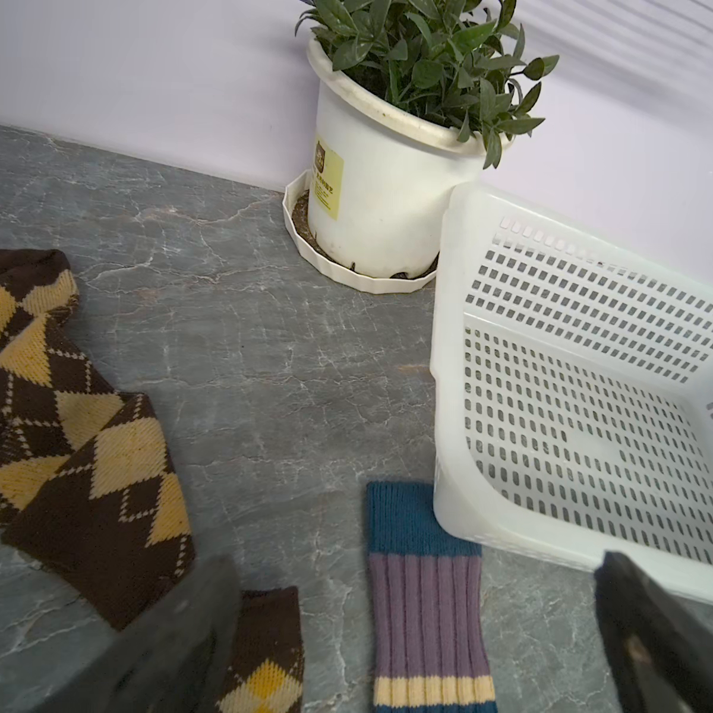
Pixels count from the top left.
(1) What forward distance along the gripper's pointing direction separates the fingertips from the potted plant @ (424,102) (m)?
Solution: 0.239 metres
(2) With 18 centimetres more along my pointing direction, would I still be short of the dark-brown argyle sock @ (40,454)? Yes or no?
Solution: no
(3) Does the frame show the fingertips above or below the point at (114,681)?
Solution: above
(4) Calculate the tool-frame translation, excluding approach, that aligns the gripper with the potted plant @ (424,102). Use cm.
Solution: right by 1.1 centimetres, then up by 10.6 centimetres
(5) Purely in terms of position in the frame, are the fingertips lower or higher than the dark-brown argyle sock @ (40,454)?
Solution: lower
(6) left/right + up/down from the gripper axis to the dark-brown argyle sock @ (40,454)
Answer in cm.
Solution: left by 18.1 centimetres, then down by 4.3 centimetres
